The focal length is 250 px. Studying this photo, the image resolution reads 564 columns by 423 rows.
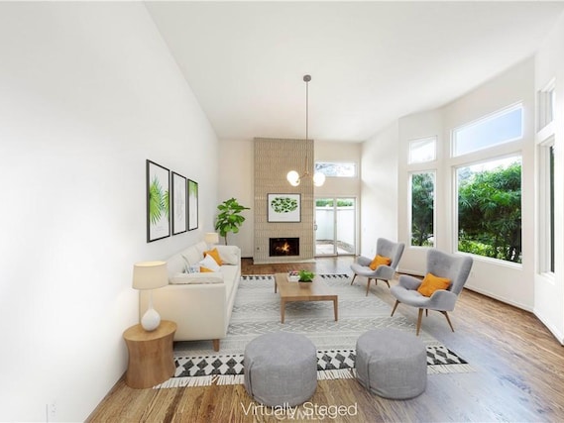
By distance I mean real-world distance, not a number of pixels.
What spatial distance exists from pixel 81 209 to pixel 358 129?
20.8 ft

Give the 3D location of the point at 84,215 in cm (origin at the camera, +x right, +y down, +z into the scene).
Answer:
(-137, 3, 172)

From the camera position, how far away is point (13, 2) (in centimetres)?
124

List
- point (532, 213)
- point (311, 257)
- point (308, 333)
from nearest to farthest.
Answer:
1. point (308, 333)
2. point (532, 213)
3. point (311, 257)

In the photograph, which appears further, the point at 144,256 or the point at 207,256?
the point at 207,256

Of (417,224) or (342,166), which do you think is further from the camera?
(342,166)

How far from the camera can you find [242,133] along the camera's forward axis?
684cm

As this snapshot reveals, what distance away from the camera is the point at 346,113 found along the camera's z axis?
5.52 metres

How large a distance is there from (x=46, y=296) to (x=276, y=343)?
162 centimetres

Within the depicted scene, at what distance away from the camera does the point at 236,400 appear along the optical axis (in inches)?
77.4

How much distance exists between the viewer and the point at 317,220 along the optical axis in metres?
8.09

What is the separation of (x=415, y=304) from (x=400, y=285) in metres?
0.59

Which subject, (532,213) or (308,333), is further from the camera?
(532,213)

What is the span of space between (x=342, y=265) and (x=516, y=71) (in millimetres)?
4969

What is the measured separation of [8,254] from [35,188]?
0.36m

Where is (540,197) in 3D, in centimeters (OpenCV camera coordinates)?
(363, -19, 356)

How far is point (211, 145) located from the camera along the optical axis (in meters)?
6.32

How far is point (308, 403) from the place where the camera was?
1944mm

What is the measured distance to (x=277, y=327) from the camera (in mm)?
3185

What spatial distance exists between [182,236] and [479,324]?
4368mm

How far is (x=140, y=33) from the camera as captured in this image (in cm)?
249

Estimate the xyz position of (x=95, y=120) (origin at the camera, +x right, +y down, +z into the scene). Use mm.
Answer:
(-1391, -680, 1855)

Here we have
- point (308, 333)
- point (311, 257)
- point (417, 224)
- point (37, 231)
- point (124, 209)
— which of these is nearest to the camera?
point (37, 231)
